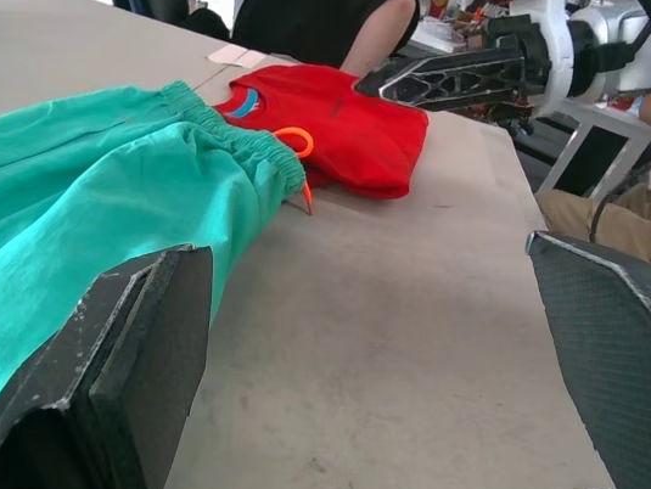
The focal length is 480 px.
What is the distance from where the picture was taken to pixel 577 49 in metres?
0.27

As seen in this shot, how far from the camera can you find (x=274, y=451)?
7.39 inches

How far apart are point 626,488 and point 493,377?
0.636 ft

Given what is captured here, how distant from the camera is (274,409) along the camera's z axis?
203 millimetres

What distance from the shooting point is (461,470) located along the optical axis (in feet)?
0.67

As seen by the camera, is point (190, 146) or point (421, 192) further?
point (421, 192)

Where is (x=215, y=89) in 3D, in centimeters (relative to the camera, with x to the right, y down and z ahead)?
(-11.6, -16.5, 50.5)

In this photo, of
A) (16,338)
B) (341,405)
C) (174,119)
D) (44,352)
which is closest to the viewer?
(44,352)

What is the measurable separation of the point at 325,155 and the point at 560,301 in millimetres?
295

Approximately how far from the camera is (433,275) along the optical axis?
12.60 inches

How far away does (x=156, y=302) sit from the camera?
69mm

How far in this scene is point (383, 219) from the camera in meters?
0.36

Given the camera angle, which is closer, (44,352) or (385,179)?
(44,352)

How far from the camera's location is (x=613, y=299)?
0.07 m

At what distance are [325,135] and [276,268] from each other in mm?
163

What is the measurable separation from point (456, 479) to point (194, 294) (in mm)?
162

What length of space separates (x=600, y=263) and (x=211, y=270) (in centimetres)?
7.3

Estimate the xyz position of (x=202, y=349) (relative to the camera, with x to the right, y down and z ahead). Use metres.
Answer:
(-0.024, 0.021, 0.095)

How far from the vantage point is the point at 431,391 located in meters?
0.24

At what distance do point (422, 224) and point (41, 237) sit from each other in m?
0.27

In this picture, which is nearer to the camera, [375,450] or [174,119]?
[375,450]

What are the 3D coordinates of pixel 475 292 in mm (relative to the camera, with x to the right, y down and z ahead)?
(98, 31, 317)

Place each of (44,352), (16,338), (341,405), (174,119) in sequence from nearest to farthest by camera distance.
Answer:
(44,352) → (16,338) → (341,405) → (174,119)
